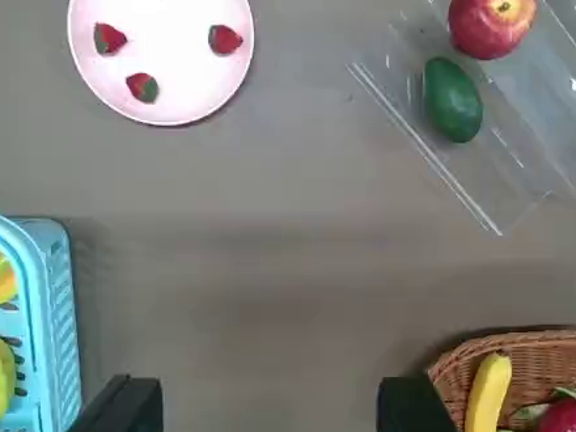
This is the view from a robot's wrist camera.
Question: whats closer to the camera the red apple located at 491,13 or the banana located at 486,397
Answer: the red apple

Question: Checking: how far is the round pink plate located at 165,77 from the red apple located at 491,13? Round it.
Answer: 35 cm

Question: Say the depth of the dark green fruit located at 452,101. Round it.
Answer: 54 cm

